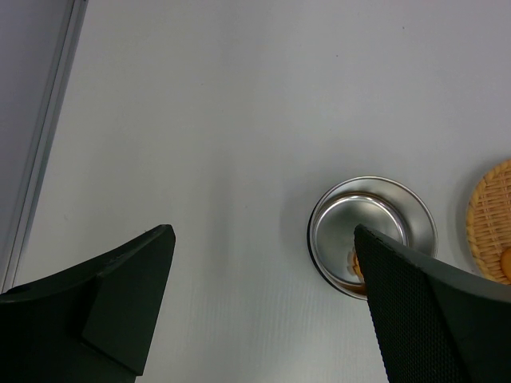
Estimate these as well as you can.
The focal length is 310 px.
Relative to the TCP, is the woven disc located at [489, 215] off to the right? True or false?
True

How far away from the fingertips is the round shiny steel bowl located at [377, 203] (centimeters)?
23.9 cm

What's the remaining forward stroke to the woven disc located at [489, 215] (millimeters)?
116 mm

